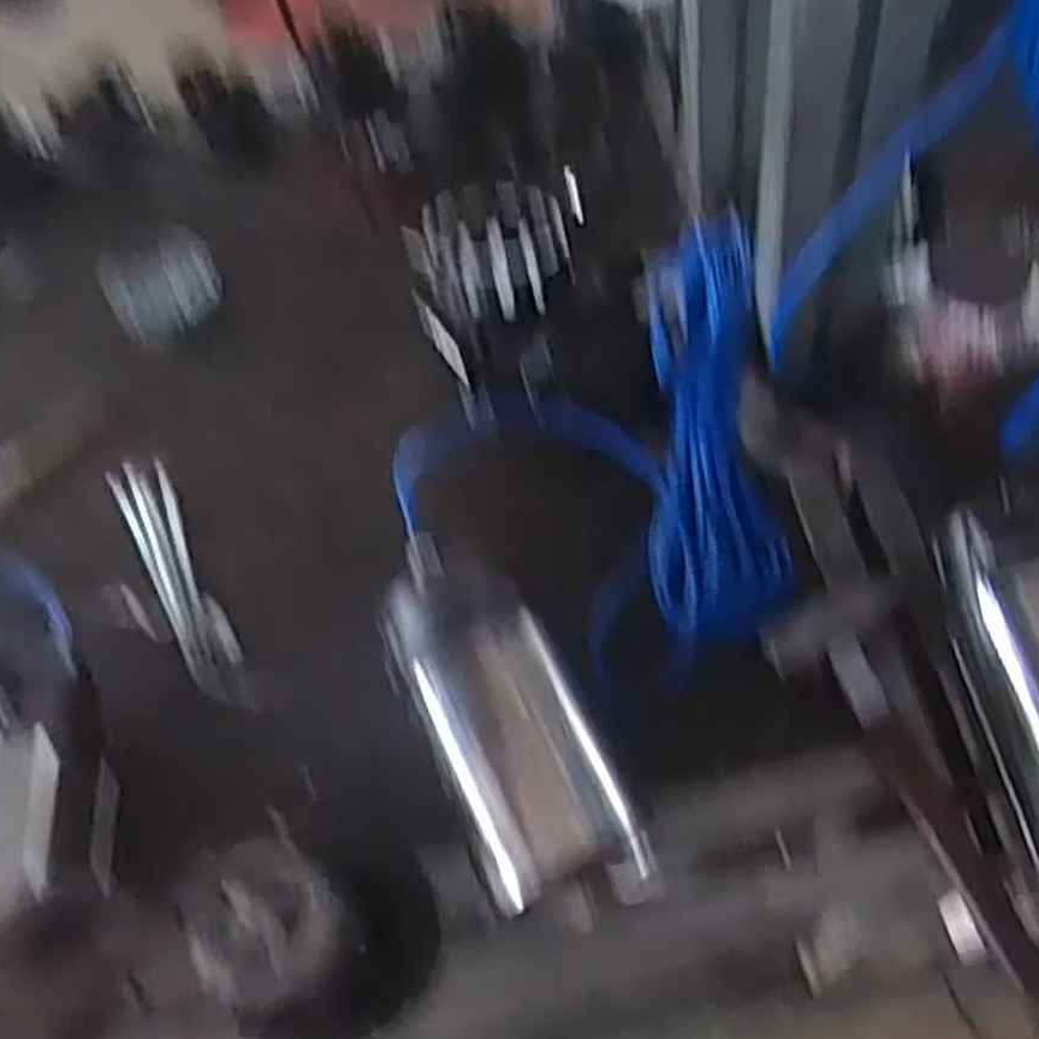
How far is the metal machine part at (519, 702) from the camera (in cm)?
67.1
